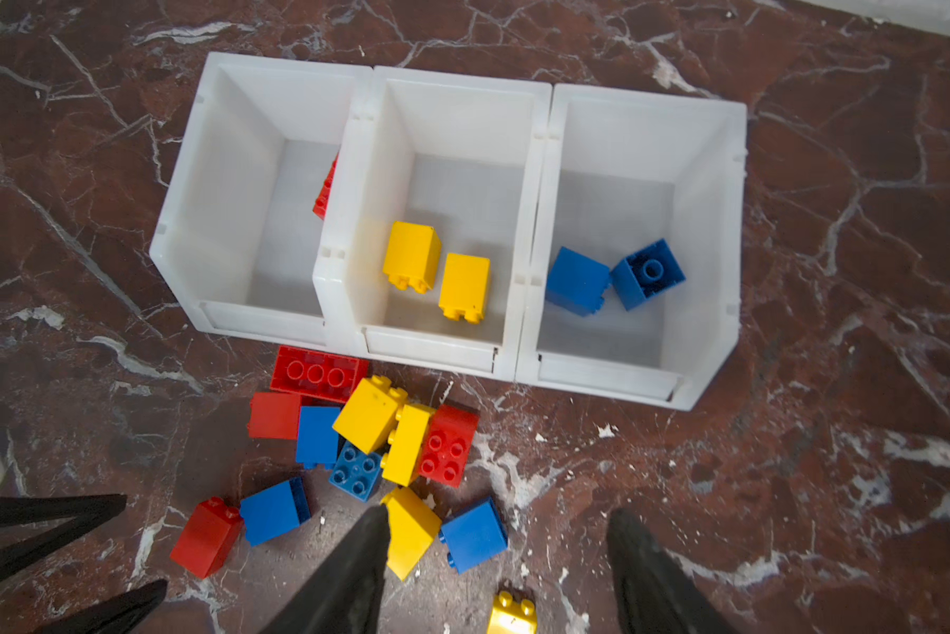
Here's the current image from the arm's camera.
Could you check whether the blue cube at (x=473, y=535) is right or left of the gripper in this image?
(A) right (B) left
(B) left
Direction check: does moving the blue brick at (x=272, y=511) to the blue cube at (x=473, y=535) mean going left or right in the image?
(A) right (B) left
(A) right
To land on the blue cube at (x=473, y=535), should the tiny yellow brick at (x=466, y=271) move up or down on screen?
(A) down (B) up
(A) down
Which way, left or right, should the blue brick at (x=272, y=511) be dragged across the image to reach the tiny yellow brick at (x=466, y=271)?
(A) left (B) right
(B) right
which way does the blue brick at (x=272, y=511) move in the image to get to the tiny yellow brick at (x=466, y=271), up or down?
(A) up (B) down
(A) up
